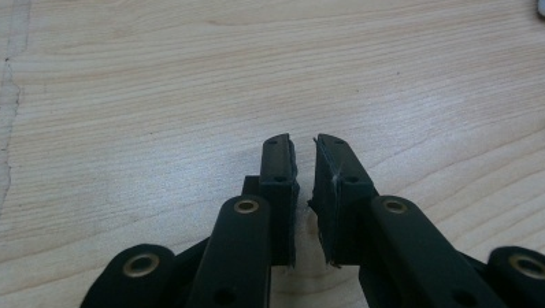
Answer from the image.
- Please estimate how far point (88, 234) lies from point (508, 130). I need it in cm.
- About 17.8 cm
- So which is further, point (508, 130) or point (490, 30)?
- Point (490, 30)
- Tell me how far into the scene point (442, 155) sits, measured from the camera. I need it in cm.
- About 12.4 cm
- Which has the larger distance to the camera, point (88, 234) or point (36, 15)?
- Point (36, 15)
- For this image, determine the depth of point (112, 180). I need it in cm.
- About 12.1 cm
- Looking at this photo, what's the depth of point (151, 51)? I need it in cm.
- About 15.0 cm
- I want to know how far point (36, 15) is from point (442, 155). I need it in cm.
- About 21.7 cm
